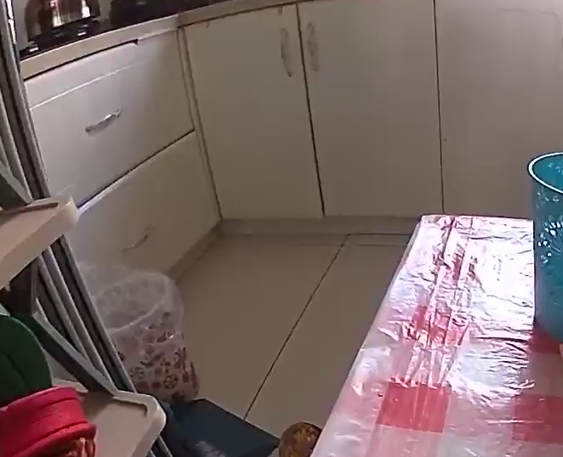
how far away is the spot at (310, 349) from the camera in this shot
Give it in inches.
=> I'd say 47 in.
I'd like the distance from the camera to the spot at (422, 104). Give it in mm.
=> It's roughly 1364 mm from the lens.
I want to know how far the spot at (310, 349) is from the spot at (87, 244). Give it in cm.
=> It comes to 63 cm.
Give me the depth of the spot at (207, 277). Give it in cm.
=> Close to 159 cm.
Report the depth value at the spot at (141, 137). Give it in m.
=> Somewhere near 1.49 m.
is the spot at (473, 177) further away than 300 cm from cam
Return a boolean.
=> false
